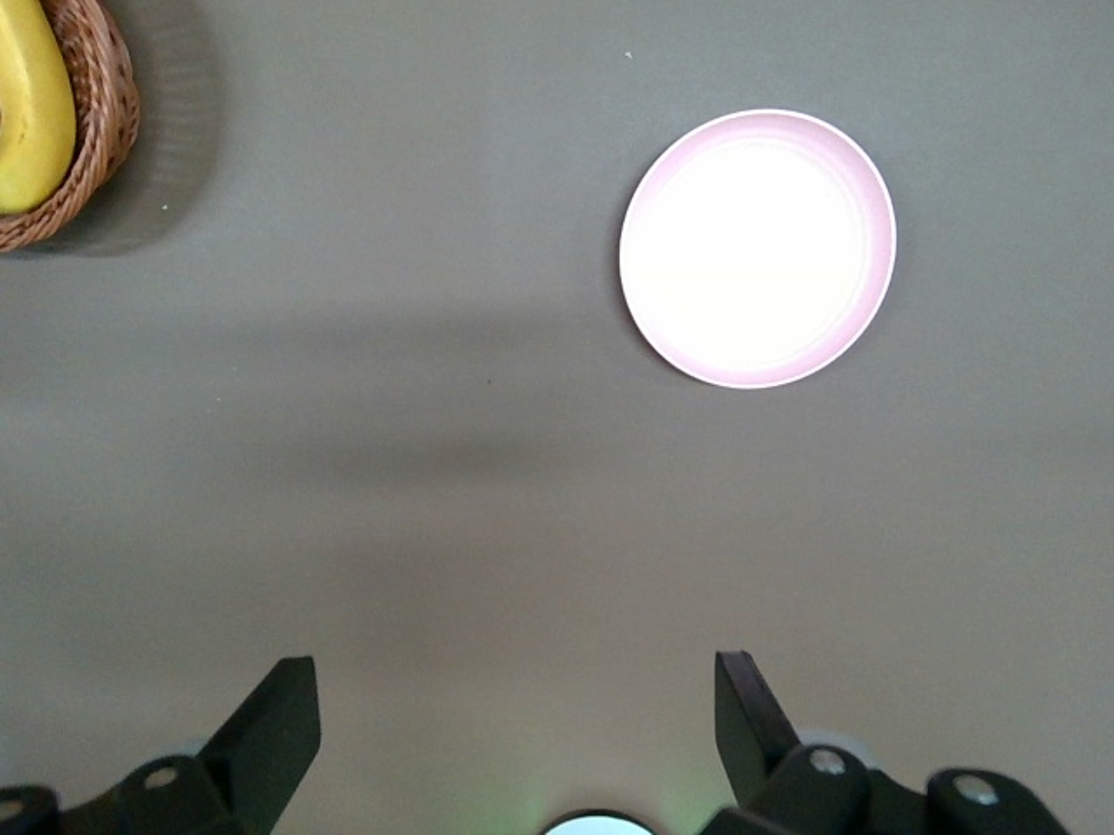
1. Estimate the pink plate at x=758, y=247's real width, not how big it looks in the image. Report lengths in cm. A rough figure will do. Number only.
20
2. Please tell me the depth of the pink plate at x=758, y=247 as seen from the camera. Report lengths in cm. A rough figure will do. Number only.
50
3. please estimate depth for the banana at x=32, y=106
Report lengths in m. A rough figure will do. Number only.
0.46
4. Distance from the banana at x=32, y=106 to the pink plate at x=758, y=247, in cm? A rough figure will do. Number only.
52
